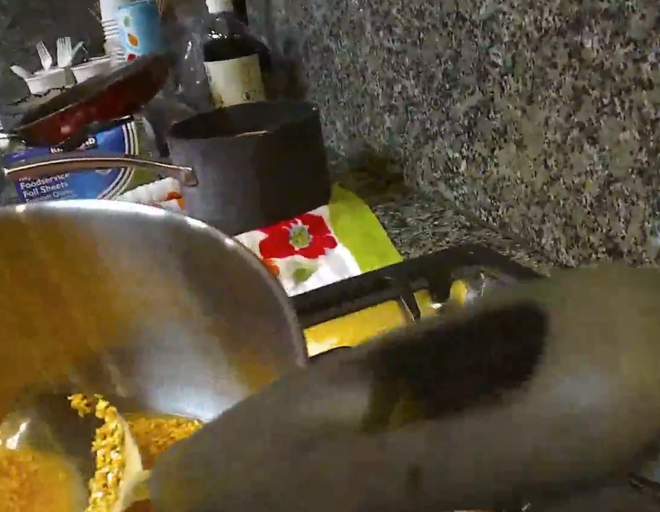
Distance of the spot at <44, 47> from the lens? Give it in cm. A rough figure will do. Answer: 143
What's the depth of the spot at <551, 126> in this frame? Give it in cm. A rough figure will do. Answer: 42
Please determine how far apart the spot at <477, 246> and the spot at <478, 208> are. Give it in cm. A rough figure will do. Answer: 12
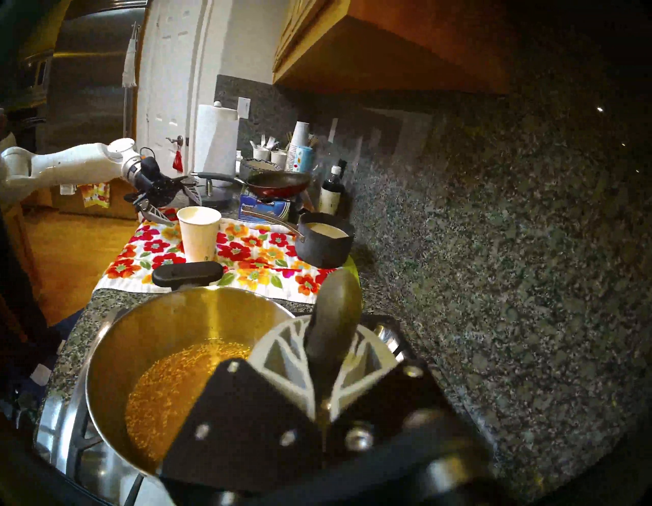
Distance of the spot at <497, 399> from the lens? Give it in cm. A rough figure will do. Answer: 31
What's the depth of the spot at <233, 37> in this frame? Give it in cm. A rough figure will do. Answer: 117
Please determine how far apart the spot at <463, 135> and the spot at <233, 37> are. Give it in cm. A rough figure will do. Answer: 142
